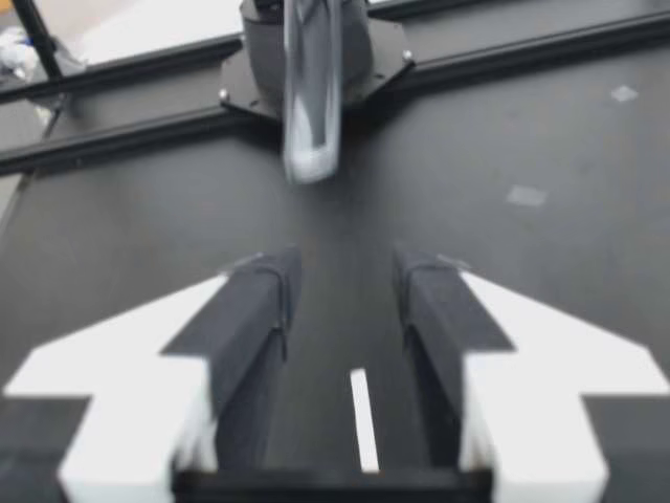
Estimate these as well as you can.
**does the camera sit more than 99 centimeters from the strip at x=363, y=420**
No.

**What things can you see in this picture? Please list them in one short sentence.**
I can see a black-and-white two-fingered gripper, a dark tabletop with pale marks, black metal rails, a dark mounted base and a blurry grey upright object in front of it.

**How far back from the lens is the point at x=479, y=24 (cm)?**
77.6 centimeters.

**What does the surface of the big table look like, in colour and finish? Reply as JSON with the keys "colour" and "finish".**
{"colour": "dark grey", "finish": "mostly plain and smooth-looking, with a few pale patches"}

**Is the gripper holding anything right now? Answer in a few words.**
No, nothing.

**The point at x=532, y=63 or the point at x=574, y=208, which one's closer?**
The point at x=574, y=208.

